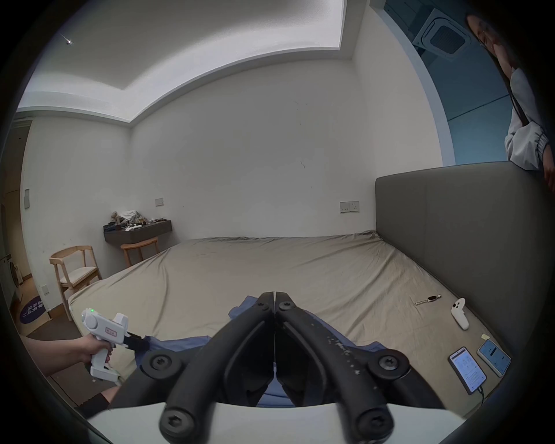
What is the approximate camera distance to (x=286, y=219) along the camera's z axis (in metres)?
1.502

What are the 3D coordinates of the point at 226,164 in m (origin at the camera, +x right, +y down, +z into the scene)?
(-0.505, -0.569, 1.510)

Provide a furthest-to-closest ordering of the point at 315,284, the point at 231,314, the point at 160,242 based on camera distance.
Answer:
1. the point at 160,242
2. the point at 315,284
3. the point at 231,314

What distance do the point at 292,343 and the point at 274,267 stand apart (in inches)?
34.32

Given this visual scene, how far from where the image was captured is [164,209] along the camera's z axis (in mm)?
1768

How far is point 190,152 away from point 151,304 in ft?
5.206

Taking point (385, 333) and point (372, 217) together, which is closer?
point (385, 333)

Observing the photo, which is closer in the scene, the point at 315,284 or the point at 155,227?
the point at 315,284

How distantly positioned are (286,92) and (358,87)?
2.401 ft

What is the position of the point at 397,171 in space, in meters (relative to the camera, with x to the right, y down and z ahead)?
(0.843, -0.357, 0.923)

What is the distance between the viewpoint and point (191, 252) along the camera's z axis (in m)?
1.279

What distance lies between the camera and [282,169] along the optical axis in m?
1.426

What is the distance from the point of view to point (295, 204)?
1.462 metres

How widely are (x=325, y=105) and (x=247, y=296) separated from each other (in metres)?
1.630

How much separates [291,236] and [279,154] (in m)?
0.764

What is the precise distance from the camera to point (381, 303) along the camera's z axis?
1.581 feet

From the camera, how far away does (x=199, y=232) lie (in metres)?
1.711

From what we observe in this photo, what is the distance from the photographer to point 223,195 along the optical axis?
5.159 feet

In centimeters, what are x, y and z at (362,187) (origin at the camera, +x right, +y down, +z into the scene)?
(75.6, -30.9, 131.7)

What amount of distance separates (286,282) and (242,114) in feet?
5.078

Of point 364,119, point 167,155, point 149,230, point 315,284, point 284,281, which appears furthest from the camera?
point 167,155

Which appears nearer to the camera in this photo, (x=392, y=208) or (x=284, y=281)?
(x=284, y=281)

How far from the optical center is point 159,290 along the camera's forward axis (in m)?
0.668
